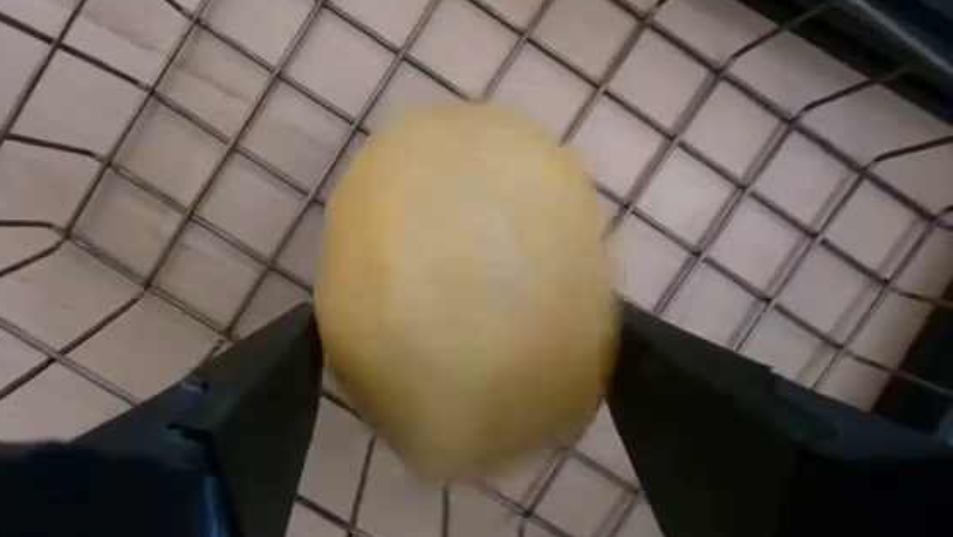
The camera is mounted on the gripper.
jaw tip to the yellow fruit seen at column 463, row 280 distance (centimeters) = 3
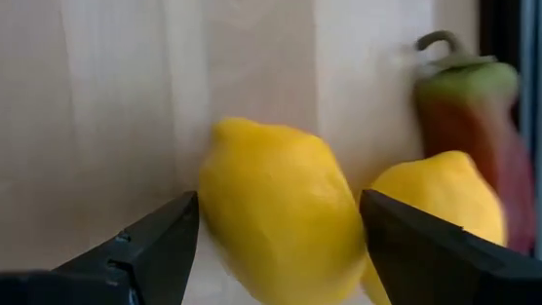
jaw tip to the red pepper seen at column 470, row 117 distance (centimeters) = 9
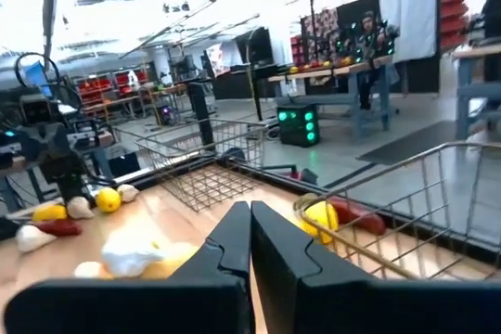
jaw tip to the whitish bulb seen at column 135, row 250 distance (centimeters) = 26
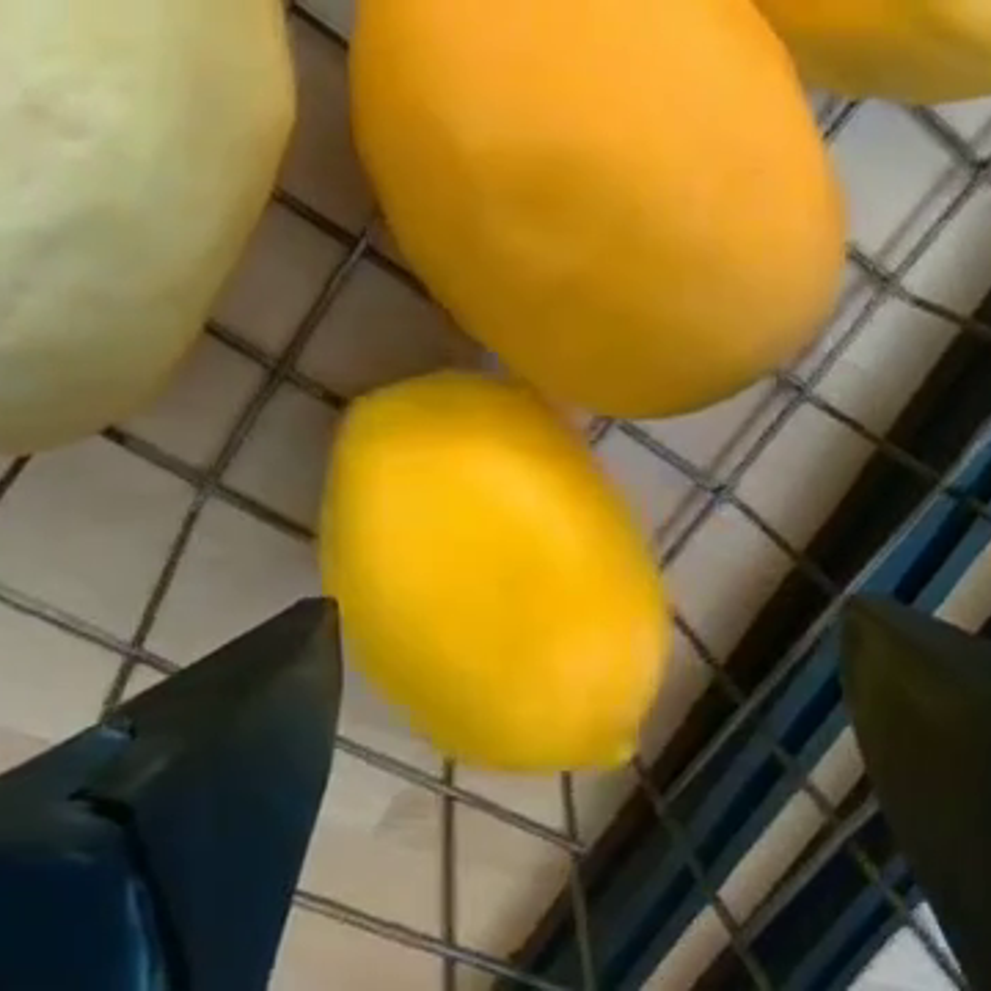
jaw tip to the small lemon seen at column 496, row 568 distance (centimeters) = 2
